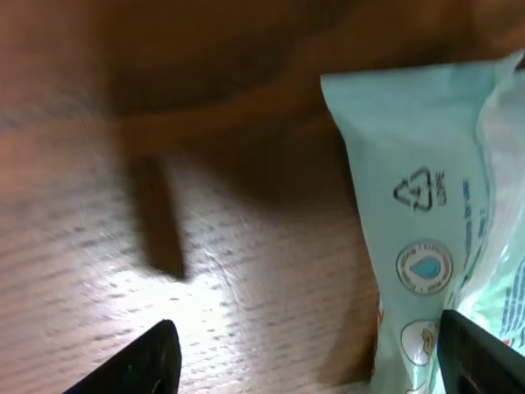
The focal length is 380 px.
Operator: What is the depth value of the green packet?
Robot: roughly 9cm
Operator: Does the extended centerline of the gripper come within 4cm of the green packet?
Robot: no
